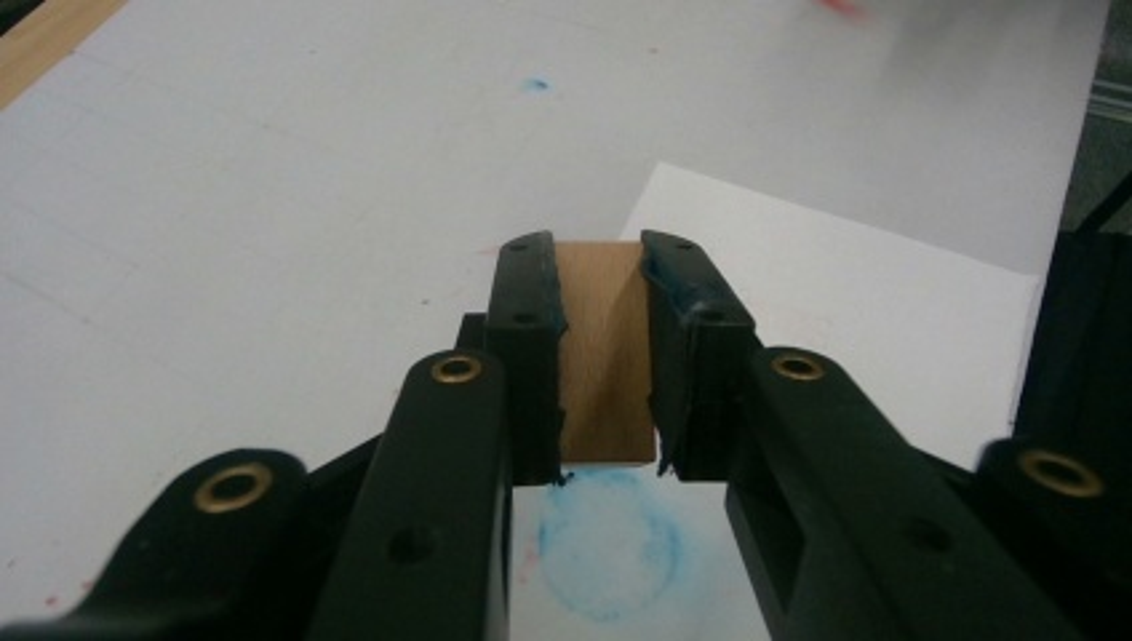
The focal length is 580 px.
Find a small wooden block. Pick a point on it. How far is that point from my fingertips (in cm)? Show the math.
Where the fingertips would meet: pixel (591, 295), depth: about 10.8 cm
Small wooden block: pixel (602, 348), depth: about 10.5 cm
Ahead = object depth - fingertip depth = 10.5 - 10.8 = -0.3 cm
Right of the fingertips: about 0.2 cm
Down from the fingertips: about 1.0 cm
Straight-line distance = sqrt(ahead^2 + right^2 + down^2) = sqrt((-0.3)^2 + 0.2^2 + 1.0^2) = 1.1 cm
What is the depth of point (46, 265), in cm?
26.4
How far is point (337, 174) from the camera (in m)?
0.269
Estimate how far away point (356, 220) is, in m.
0.256
